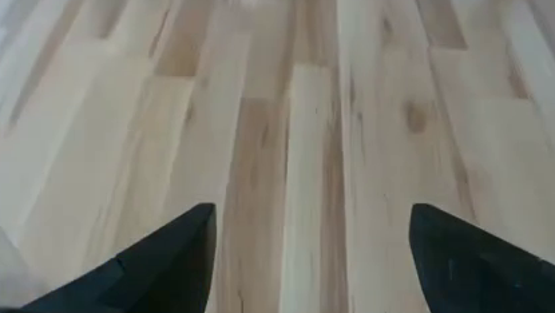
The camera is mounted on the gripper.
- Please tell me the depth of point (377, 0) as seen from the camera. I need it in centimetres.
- 48.2 cm or so.
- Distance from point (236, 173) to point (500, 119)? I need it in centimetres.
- 24.1 cm
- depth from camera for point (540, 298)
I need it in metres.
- About 0.062 m.
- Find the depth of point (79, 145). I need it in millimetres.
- Roughly 342 mm from the viewpoint.
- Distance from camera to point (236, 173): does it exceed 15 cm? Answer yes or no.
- yes
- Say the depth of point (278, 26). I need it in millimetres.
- That's 445 mm.
